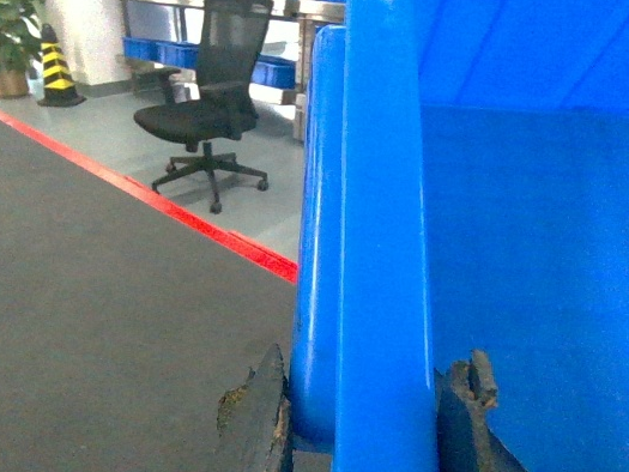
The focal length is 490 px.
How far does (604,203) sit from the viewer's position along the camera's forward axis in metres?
0.269

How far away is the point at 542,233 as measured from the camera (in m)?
0.262

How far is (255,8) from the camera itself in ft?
7.838

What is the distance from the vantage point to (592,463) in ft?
0.704

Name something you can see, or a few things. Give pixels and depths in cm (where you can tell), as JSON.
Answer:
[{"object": "box", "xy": [545, 255], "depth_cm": 25.7}, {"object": "striped cone", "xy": [56, 66]}, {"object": "black office chair", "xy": [204, 88]}]

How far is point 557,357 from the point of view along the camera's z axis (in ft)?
0.768

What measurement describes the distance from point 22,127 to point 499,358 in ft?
3.657

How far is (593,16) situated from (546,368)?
0.547 feet

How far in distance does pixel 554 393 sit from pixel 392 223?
7.47 inches

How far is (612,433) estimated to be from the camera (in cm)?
22.0

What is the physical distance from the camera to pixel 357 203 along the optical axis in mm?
86

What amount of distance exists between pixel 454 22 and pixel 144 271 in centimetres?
47.4

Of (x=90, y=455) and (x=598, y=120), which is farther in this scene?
(x=90, y=455)

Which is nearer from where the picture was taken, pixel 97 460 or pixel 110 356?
pixel 97 460

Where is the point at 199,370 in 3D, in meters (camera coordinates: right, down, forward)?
(-0.107, 0.126, 0.445)

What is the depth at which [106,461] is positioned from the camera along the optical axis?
1.171ft

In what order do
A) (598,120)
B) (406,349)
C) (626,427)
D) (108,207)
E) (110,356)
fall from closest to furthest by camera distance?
(406,349) → (626,427) → (598,120) → (110,356) → (108,207)

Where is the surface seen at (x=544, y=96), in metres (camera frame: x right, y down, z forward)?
(0.131, -0.080, 0.282)
